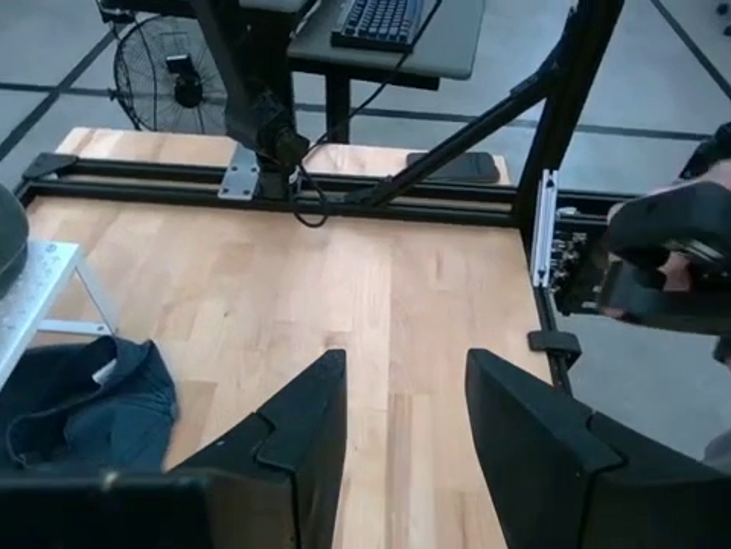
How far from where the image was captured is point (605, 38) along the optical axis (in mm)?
523

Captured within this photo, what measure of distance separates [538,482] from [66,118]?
2.911m

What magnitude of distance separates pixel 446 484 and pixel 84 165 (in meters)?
0.697

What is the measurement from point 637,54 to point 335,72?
10.508ft

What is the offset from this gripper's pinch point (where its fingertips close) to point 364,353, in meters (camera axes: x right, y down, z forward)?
(-0.010, 0.072, 0.467)

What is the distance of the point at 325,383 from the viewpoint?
0.086 m

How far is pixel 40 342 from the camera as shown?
22.43 inches

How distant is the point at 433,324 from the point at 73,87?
9.241 ft

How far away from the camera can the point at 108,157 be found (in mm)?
790

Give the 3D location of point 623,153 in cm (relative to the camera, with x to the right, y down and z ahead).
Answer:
(130.3, -61.1, 250.0)

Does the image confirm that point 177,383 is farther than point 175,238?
No

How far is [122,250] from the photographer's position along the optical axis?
0.670 meters

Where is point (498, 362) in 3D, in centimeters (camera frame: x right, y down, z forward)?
(2.6, 1.7, 9.8)

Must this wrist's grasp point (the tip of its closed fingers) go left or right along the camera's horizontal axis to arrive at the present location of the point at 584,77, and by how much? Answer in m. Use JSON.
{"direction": "right", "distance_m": 0.236}

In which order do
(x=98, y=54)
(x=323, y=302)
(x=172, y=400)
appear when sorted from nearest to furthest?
(x=172, y=400)
(x=323, y=302)
(x=98, y=54)

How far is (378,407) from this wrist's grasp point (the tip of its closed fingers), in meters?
0.439

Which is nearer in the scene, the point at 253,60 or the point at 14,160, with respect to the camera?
the point at 253,60

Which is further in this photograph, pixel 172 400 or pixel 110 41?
pixel 110 41

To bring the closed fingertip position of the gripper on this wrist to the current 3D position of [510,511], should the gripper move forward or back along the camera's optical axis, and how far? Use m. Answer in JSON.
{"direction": "back", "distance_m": 0.026}

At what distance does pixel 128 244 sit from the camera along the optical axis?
67.7 cm

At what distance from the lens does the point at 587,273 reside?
2.575 feet

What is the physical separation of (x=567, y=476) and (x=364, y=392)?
1.608 feet

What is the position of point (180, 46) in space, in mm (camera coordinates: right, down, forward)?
(-713, -876, 1884)

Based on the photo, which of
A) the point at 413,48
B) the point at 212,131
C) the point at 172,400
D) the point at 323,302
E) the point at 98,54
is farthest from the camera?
the point at 98,54

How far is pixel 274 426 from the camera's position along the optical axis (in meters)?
0.070

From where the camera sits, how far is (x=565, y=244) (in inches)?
30.22

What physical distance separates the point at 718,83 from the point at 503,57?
1338 millimetres
